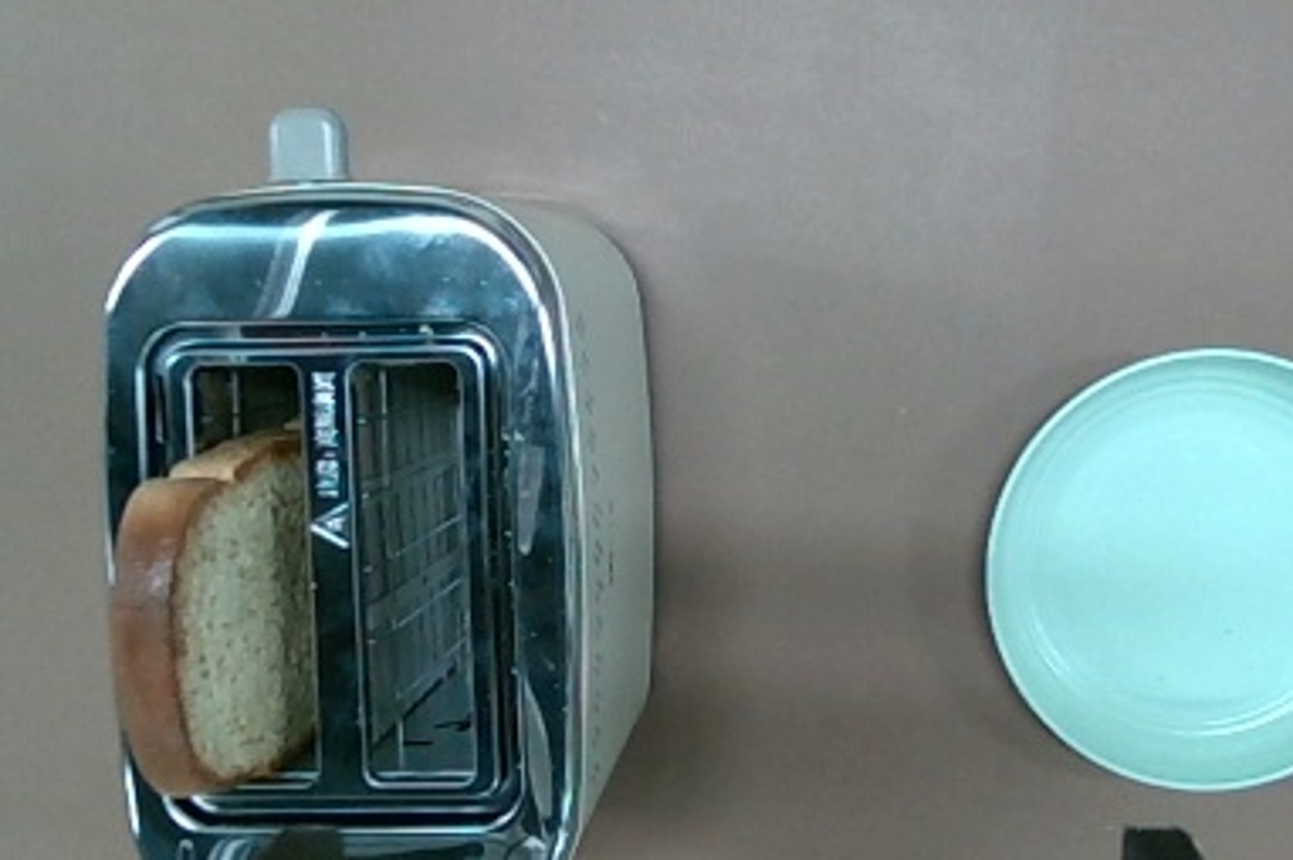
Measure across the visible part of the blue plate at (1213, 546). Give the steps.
Real size ≈ 19.7 cm
Edges: (1210, 350), (1210, 787)
Size in the image = 787 − 350 = 437 px
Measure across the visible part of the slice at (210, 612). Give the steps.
Real size ≈ 10.0 cm
Edges: (202, 456), (220, 787)
Size in the image = √((220 − 202)² + (787 − 456)²) = 331 px
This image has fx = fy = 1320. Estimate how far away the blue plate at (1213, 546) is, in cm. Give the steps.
Distance = focal length × real size ÷ size in the image = 1320 × 19.7 ÷ 437 = 59.5 cm
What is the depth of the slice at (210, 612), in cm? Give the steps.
Distance = focal length × real size ÷ size in the image = 1320 × 10.0 ÷ 331 = 39.9 cm
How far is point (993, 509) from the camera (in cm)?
59.6
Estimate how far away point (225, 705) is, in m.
0.398
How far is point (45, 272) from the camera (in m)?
0.596
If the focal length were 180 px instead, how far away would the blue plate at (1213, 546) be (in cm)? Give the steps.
Distance = focal length × real size ÷ size in the image = 180 × 19.7 ÷ 437 = 8.1 cm
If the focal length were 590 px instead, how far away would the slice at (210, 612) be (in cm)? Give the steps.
Distance = focal length × real size ÷ size in the image = 590 × 10.0 ÷ 331 = 17.8 cm
